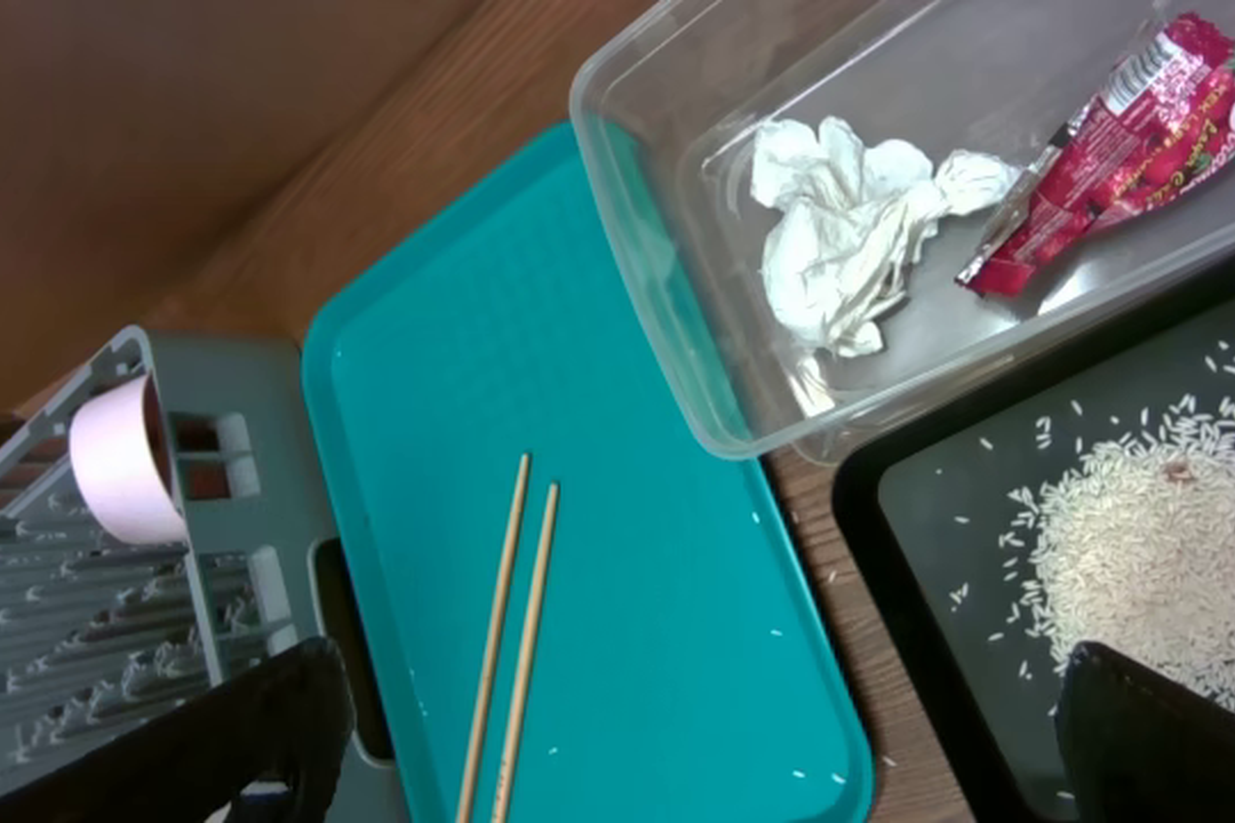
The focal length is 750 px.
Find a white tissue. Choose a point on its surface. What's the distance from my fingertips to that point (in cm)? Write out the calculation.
Where the fingertips would meet: at (698, 680), depth ≈ 9.5 cm
White tissue: at (861, 197), depth ≈ 34.3 cm
Ahead = object depth - fingertip depth = 34.3 - 9.5 = 24.8 cm
Right of the fingertips ≈ 7.5 cm
Down from the fingertips ≈ -13.2 cm
Total distance = √(ahead² + right² + down²) = √(24.8² + 7.5² + (-13.2)²) = 29.1 cm
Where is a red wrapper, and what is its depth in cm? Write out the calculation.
Location: (1192, 99)
Opposite edges: (1080, 112), (1158, 204)
Size in the image = √((1158 - 1080)² + (204 - 112)²) = 121 px
Actual size ≈ 4.8 cm
Distance = focal length · actual size / size in the image = 750 · 4.8 / 121 = 29.8 cm
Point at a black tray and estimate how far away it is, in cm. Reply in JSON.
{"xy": [922, 478], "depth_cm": 34.0}
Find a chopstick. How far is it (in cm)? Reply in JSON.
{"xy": [520, 483], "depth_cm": 44.7}
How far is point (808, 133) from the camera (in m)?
0.36
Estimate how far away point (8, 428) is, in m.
0.77
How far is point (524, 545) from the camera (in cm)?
44.5
